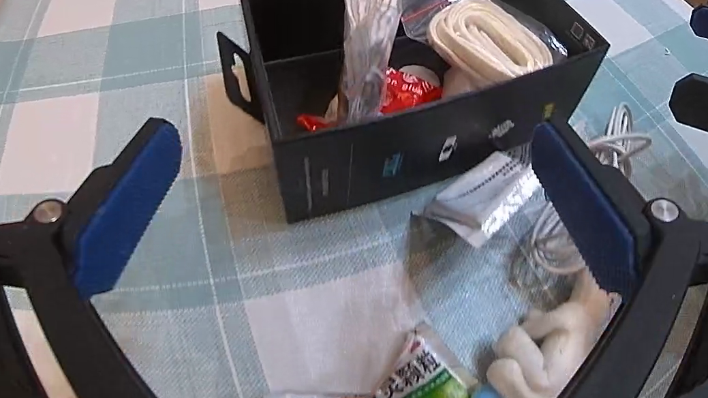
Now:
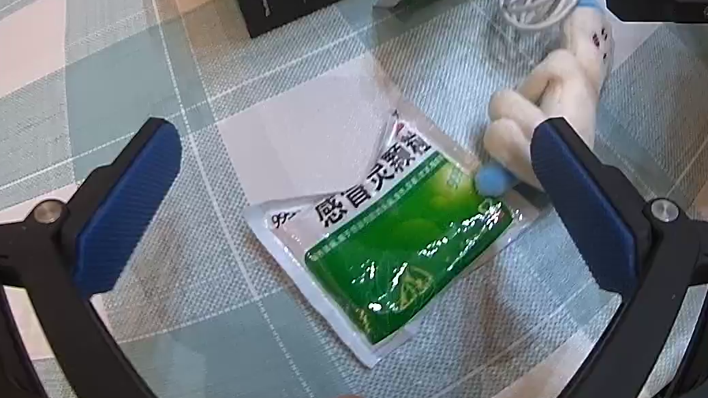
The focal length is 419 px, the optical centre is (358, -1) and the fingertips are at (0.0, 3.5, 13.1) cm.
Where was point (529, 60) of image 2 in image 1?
[544, 286]
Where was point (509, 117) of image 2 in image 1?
[513, 358]
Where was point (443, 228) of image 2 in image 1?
out of view
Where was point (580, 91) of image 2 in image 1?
[580, 340]
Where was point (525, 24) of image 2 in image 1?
[547, 265]
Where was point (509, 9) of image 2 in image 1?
[537, 243]
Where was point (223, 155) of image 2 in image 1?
[247, 332]
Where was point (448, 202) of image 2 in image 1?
out of view
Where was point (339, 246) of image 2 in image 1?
out of view
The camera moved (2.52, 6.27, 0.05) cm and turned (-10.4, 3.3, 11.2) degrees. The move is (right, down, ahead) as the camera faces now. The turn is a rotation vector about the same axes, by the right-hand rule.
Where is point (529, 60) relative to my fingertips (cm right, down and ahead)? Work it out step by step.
In image 1: (544, 286)
Lens distortion: too large to triangulate
Estimated depth ≈ 18.1 cm
Right of the camera ≈ 7.9 cm
Down from the camera ≈ 2.8 cm
From the fingertips = (right, down, depth) - fingertips = (7.9, 2.8, 18.1) - (0.0, 3.5, 13.1) = (7.9, -0.7, 5.0) cm
Between the fingers? no
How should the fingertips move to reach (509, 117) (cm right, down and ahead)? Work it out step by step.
In image 1: (513, 358)
Lens distortion: too large to triangulate
Estimated depth ≈ 13.5 cm
Right of the camera ≈ 5.3 cm
Down from the camera ≈ 4.1 cm
From the fingertips = (right, down, depth) - fingertips = (5.3, 4.1, 13.5) - (0.0, 3.5, 13.1) = (5.3, 0.6, 0.4) cm
Between the fingers? no
